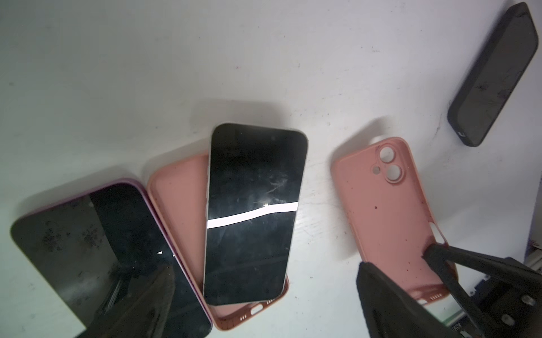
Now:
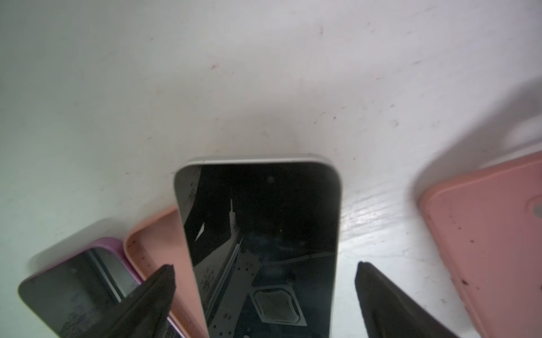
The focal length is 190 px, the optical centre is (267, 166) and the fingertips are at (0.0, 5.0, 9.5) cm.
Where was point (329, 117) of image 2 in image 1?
[298, 114]
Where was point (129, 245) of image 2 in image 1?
[148, 185]
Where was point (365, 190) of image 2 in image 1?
[312, 160]
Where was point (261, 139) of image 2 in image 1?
[258, 118]
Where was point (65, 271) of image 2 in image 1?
[79, 206]
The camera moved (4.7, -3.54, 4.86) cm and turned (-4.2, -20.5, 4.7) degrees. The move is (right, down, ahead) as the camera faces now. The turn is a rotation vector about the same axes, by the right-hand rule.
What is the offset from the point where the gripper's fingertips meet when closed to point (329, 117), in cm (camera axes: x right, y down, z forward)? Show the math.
Match in image 1: (298, 114)
Lens distortion: small
Without the rotation = (298, 114) rotated by (4.2, 20.5, -4.7) degrees = (371, 85)
Disparity in x = 371 − 329 = 42 px
Pixels from centre = 371 − 267 = 104 px
Depth = (focal length × move right − pixels from centre × move ahead) ÷ disparity = (190 × 4.7 − 104 × 4.86) ÷ 42 = (893 − 505.44) ÷ 42 = 387.56 ÷ 42 = 9.2 cm
Right of the camera ≈ 3.0 cm
Down from the camera ≈ -2.2 cm
Offset = (right, down, depth) − fingertips = (3.0, -2.2, 9.2) − (0.0, 5.0, 9.5) = (3.0, -7.2, -0.3) cm
If I closed now, would that point be between the fingertips? no
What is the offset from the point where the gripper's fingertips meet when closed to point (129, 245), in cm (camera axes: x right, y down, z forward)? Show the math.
Match in image 1: (148, 185)
Lens distortion: small
Without the rotation = (148, 185) rotated by (4.2, 20.5, -4.7) degrees = (230, 175)
Disparity in x = 230 − 129 = 101 px
Pixels from centre = 230 − 267 = -37 px
Depth = (focal length × move right − pixels from centre × move ahead) ÷ disparity = (190 × 4.7 − (-37) × 4.86) ÷ 101 = (893 − (-179.82)) ÷ 101 = 1072.82 ÷ 101 = 10.6 cm
Right of the camera ≈ -7.7 cm
Down from the camera ≈ 4.1 cm
Offset = (right, down, depth) − fingertips = (-7.7, 4.1, 10.6) − (0.0, 5.0, 9.5) = (-7.7, -0.9, 1.1) cm
If I closed now, would that point be between the fingertips? no
